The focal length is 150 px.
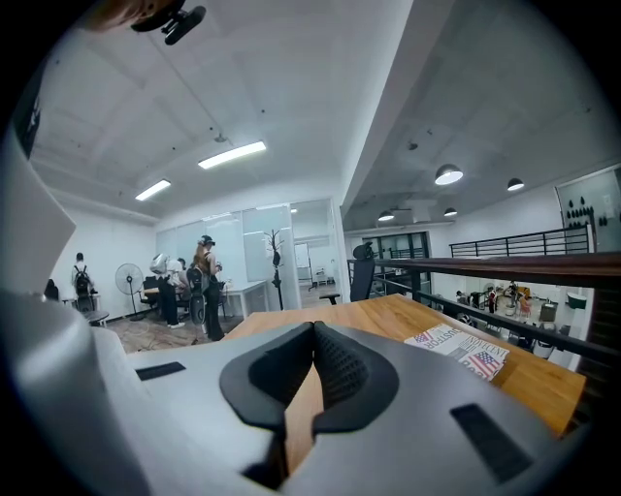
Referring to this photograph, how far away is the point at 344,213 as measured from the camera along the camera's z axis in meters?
3.754

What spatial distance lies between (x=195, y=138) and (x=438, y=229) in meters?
8.046

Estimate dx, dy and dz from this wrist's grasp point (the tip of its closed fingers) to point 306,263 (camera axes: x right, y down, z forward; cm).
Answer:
(-22.7, 38.8, 546.2)

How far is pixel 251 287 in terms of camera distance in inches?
98.89

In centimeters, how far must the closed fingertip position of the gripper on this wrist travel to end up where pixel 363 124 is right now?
185.0

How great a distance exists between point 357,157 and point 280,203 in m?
2.091

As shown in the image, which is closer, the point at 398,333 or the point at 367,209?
the point at 398,333

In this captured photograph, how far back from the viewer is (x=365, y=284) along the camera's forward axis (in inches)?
50.79

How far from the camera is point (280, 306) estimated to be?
9.747 feet

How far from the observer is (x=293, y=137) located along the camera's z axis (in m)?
2.592

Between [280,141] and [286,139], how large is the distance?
0.464 feet

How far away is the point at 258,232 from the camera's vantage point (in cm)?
327.5

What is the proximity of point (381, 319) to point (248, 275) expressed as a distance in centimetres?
321.2

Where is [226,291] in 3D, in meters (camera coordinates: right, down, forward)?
(-1.428, 0.662, 2.213)

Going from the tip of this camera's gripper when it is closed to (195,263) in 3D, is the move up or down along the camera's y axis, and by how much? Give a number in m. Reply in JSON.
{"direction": "down", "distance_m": 0.124}

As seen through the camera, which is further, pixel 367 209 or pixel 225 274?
pixel 367 209

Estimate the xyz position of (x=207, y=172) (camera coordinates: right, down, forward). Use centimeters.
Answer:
(-271.6, -203.7, 306.5)

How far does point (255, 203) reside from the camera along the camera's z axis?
3285 millimetres

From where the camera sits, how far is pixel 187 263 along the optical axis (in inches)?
132.49

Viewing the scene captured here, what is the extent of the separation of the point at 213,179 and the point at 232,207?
3.735 ft

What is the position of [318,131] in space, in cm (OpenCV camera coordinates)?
(13.1, -244.9, 250.2)

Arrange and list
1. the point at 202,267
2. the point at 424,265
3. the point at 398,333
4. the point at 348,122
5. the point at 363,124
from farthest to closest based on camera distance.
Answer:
the point at 202,267
the point at 348,122
the point at 363,124
the point at 424,265
the point at 398,333

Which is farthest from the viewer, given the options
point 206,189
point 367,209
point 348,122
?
point 367,209

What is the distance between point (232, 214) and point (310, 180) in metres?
2.079

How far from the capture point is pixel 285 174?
327.0 centimetres

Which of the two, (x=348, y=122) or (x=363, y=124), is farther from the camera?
(x=348, y=122)

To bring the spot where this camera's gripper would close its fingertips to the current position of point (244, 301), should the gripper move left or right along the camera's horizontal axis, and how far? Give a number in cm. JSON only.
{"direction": "left", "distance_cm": 109.3}
